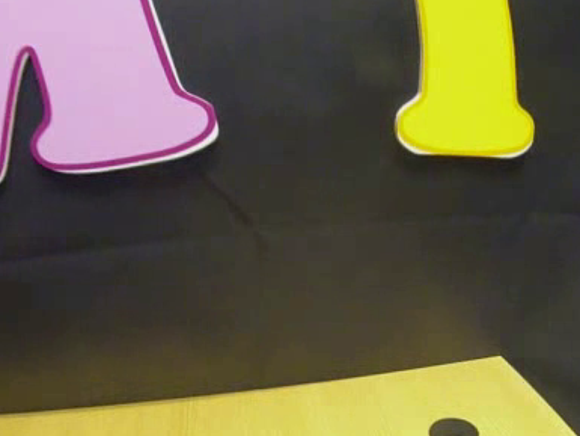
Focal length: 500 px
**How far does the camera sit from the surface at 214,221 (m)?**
Approximately 0.435 m.

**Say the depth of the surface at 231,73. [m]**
Approximately 0.381 m.

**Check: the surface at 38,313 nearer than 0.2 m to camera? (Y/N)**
N.

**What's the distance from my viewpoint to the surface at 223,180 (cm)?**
Approximately 42.1 cm.

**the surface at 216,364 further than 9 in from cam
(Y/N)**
Y.

